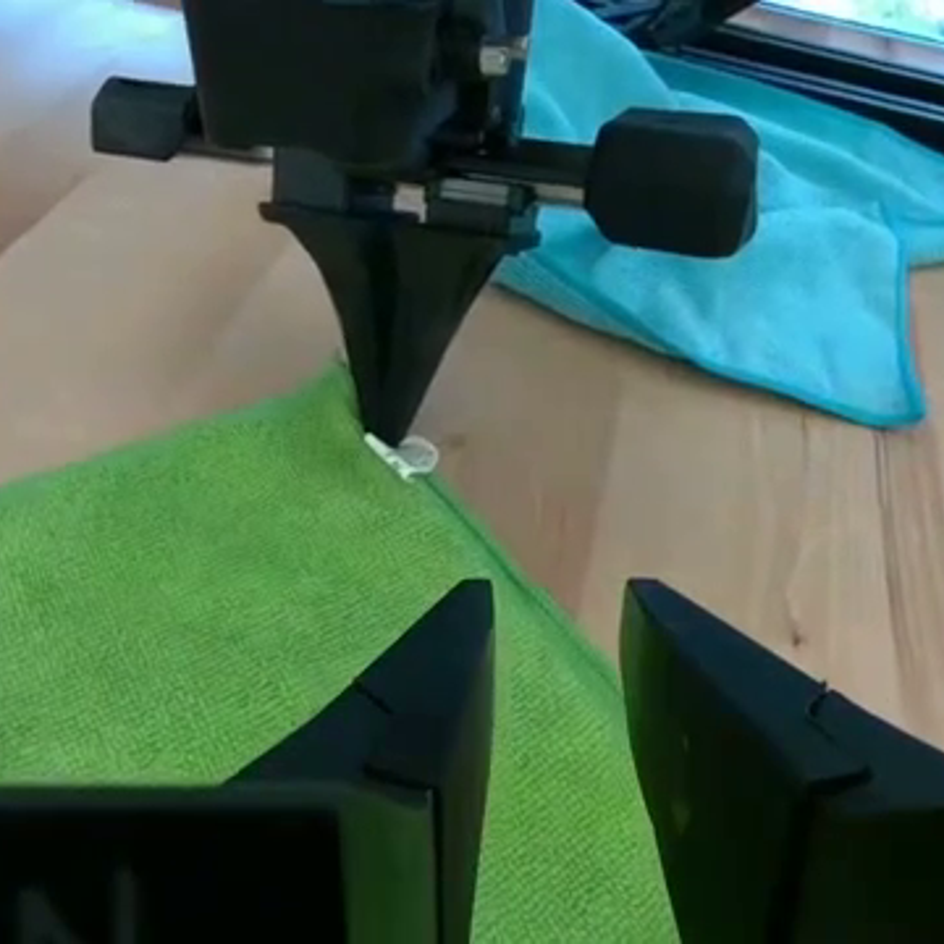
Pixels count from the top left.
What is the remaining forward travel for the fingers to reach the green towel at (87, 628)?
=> around 97 millimeters
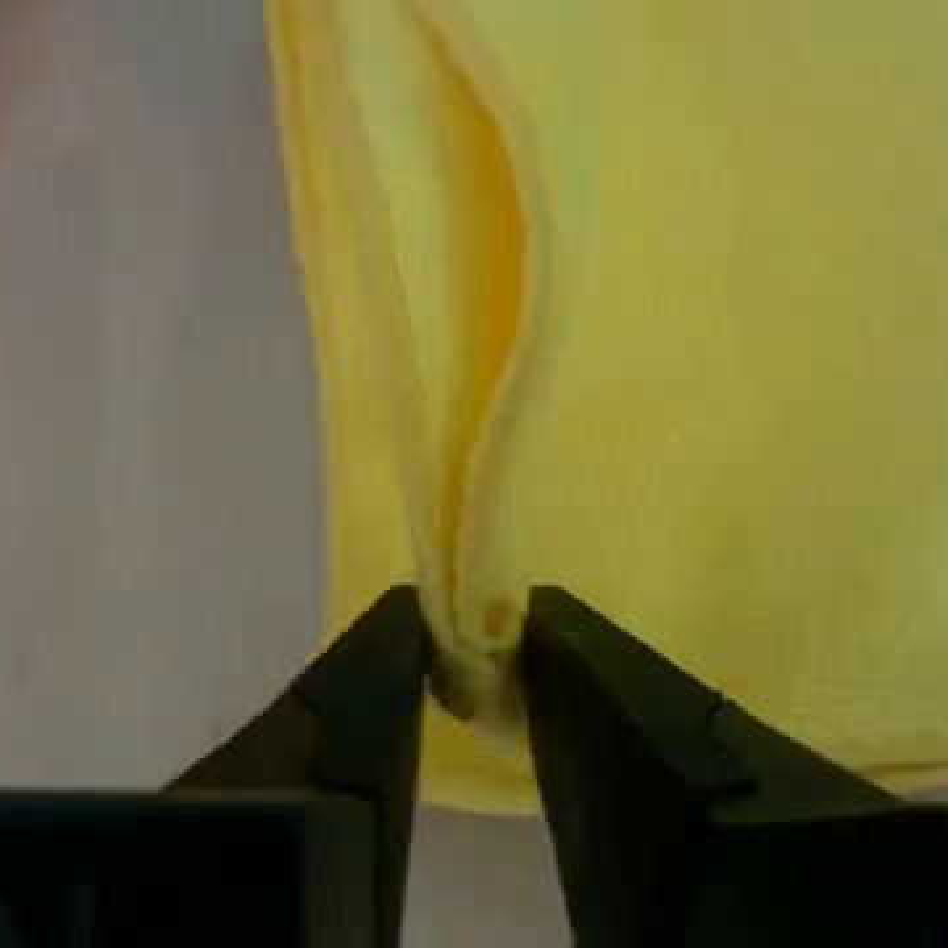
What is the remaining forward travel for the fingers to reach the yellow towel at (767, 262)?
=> around 54 millimeters
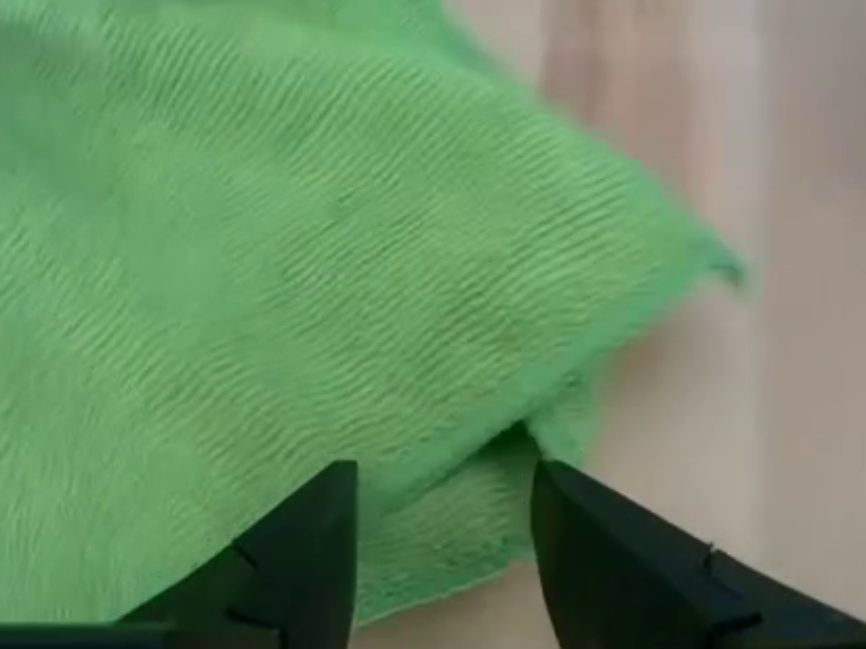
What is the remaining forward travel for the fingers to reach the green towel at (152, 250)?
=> around 42 millimeters
